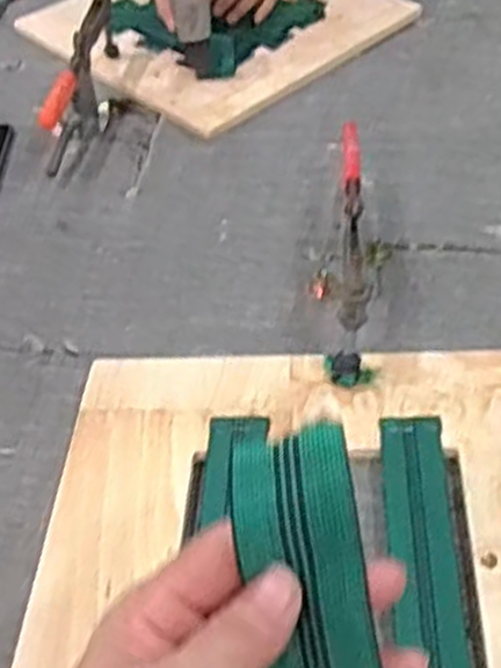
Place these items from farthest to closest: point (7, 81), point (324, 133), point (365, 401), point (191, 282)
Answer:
point (7, 81)
point (324, 133)
point (191, 282)
point (365, 401)

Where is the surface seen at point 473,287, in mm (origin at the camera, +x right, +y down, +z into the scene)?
(206, -44, 818)

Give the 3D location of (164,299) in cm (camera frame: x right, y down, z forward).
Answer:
(-8.3, -3.3, 84.1)

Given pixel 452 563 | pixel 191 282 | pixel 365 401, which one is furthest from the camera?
pixel 191 282

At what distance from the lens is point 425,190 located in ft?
3.026

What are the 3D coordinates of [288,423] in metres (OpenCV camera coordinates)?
(0.030, 0.072, 0.713)

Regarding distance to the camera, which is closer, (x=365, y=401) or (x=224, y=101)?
(x=365, y=401)

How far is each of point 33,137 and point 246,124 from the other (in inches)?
10.16

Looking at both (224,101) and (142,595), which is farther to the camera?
(224,101)

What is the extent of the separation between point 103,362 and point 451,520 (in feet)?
1.035

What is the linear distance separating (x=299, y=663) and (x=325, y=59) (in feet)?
3.015

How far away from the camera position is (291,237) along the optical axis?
88.4 centimetres

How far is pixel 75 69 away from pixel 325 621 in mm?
822

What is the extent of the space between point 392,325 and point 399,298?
0.116ft

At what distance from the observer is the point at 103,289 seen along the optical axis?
0.854 m

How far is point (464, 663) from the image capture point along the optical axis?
0.564 m

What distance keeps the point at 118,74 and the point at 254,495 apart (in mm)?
891

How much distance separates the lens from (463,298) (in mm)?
810

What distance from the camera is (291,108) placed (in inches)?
41.36

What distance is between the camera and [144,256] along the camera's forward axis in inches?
34.96

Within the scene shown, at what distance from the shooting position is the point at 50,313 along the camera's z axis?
83.5 centimetres

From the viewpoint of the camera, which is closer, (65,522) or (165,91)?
(65,522)

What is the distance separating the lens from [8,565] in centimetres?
64.5
